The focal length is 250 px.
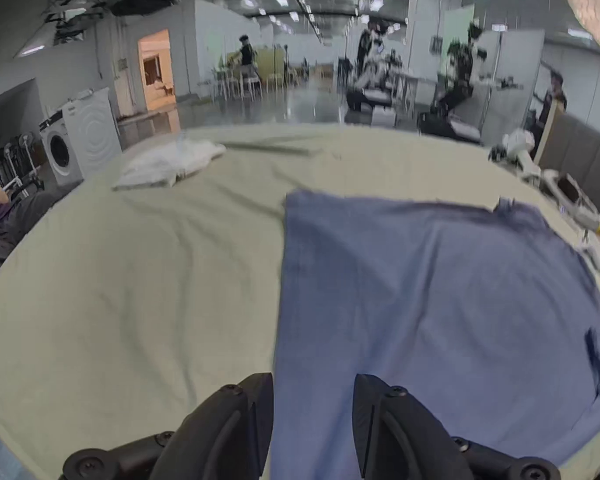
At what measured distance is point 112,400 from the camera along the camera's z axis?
0.171 meters

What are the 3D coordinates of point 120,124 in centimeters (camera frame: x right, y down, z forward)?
(-427.9, -290.5, 459.8)

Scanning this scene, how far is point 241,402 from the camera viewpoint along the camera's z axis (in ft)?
0.240

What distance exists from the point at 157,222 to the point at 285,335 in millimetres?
320

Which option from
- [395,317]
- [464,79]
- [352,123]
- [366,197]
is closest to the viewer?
[395,317]

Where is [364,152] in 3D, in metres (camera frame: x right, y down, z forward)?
(0.174, -0.245, 0.650)

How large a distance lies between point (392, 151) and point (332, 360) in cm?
65.3

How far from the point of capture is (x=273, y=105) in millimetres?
3889

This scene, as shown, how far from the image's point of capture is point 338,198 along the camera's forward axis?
438 millimetres

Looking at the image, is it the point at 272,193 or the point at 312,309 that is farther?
the point at 272,193

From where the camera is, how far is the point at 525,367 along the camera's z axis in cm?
18.0

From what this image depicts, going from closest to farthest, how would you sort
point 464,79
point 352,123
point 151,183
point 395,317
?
point 395,317 < point 151,183 < point 464,79 < point 352,123

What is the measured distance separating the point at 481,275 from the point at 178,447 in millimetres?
395

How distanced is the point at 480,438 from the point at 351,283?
0.225 meters

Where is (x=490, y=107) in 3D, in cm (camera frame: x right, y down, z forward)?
(248.1, -190.3, 240.2)

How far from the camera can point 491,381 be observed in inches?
6.97

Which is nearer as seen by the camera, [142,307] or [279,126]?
[142,307]

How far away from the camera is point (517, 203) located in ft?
1.332

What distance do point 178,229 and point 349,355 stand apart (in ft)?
1.076

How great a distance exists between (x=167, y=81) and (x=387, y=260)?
24.847 feet

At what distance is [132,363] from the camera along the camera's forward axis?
8.13 inches

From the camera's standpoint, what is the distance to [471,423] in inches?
5.84

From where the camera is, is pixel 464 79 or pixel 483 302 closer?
pixel 483 302
